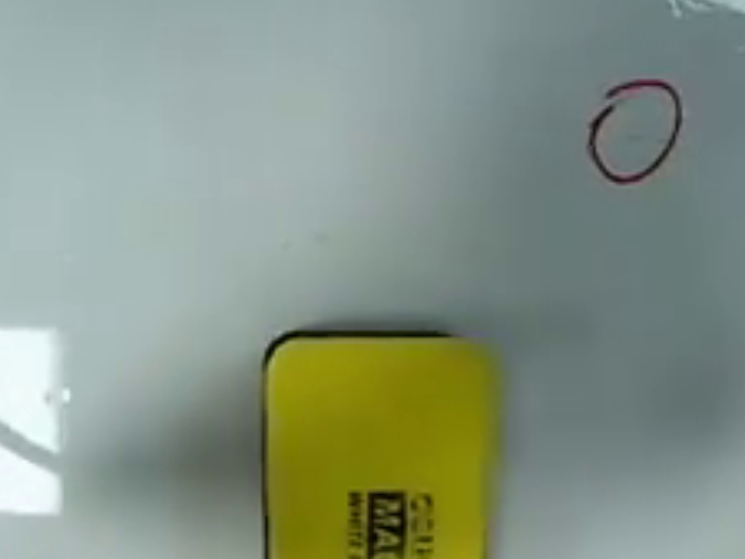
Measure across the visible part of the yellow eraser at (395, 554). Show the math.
True span ≈ 4.8 cm
Endpoints: (269, 554), (485, 554)
Apparent span = 485 - 269 = 216 px
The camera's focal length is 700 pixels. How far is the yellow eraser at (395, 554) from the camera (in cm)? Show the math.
Depth = focal length × true span / apparent span = 700 × 4.8 / 216 = 15.6 cm
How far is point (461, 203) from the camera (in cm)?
17.0
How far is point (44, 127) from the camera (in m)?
0.16
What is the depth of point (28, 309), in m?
0.16
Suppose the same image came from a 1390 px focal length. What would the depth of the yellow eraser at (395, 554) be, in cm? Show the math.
Depth = focal length × true span / apparent span = 1390 × 4.8 / 216 = 30.9 cm
